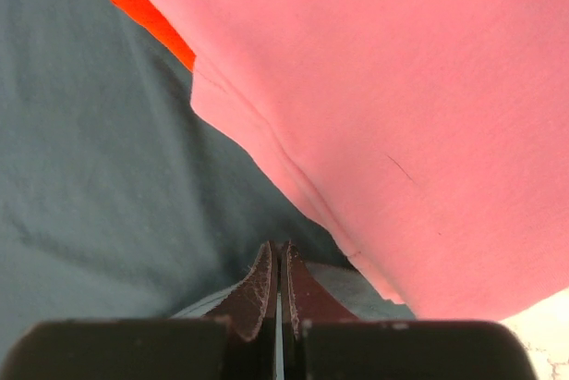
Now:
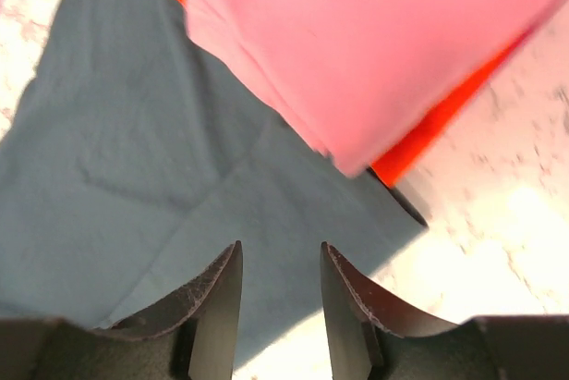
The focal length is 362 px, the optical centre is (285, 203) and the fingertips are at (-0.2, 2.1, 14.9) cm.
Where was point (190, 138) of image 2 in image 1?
[177, 205]
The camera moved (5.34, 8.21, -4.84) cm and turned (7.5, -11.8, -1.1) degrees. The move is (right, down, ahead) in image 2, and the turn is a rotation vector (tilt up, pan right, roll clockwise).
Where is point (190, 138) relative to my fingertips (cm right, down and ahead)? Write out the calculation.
In image 1: (177, 205)
Lens distortion: small
Corrected for the turn = (177, 205) rotated by (-7.5, 11.8, 1.1) degrees = (254, 251)
Parallax in y = 251 - 138 = 113 px
Pixels from centre = 251 - 203 = 48 px
Depth = (focal length * move down - pixels from centre * move ahead) / parallax = (362 * 8.21 - 48 * (-4.84)) / 113 = (2972.02 - (-232.32)) / 113 = 3204.34 / 113 = 28.4 cm
Right of the camera = (x - centre x) * depth / focal length = (190 - 285) * 28.4 / 362 = -7.5 cm
Down from the camera = (y - centre y) * depth / focal length = (138 - 203) * 28.4 / 362 = -5.1 cm
Offset = (right, down, depth) - fingertips = (-7.5, -5.1, 28.4) - (-0.2, 2.1, 14.9) = (-7.3, -7.2, 13.5) cm
Between the fingers? no
